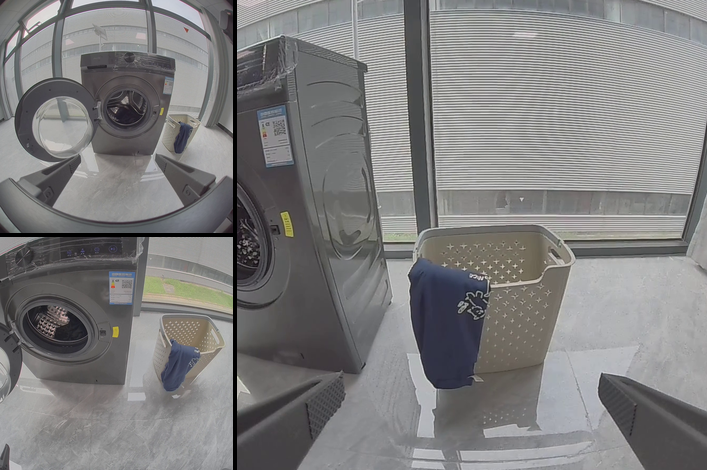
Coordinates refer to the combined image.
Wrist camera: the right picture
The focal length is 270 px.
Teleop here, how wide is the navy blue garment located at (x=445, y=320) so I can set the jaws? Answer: 16 cm
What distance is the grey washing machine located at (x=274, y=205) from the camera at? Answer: 48 cm
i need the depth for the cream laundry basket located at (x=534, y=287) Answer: 60 cm
